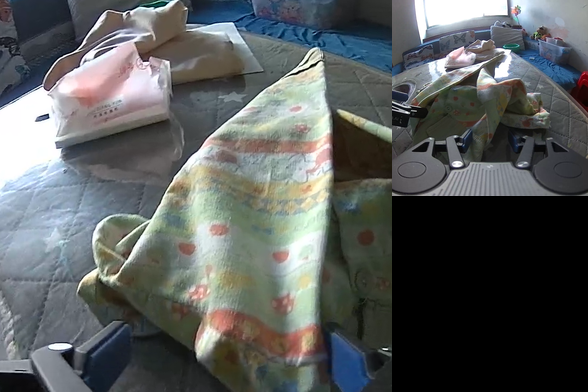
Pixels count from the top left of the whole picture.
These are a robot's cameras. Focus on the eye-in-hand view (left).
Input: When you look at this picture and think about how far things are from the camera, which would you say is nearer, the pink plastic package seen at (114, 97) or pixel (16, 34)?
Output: The pink plastic package seen at (114, 97).
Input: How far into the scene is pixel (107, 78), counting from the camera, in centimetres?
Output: 35.0 centimetres.
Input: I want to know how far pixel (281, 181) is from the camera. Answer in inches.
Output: 8.1 inches.
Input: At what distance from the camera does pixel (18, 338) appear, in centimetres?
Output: 22.0 centimetres.
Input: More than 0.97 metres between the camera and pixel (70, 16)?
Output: Yep.
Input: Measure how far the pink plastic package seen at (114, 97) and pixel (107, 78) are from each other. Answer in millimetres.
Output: 21 millimetres.
